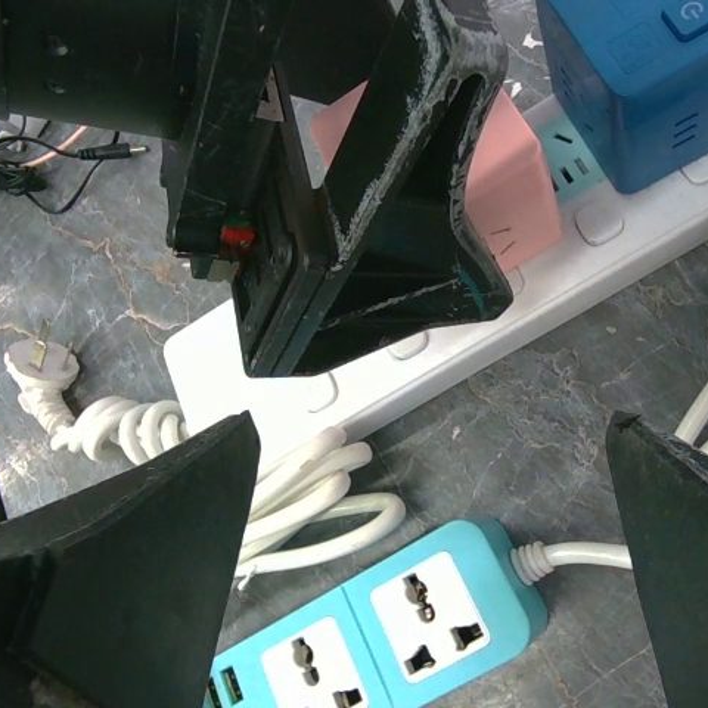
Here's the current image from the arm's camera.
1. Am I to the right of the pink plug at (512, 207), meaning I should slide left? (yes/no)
no
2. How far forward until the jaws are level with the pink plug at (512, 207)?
0.081 meters along the approach axis.
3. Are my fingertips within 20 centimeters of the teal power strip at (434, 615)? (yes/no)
yes
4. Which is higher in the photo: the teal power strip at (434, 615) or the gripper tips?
In the photo, the gripper tips appear higher than the teal power strip at (434, 615).
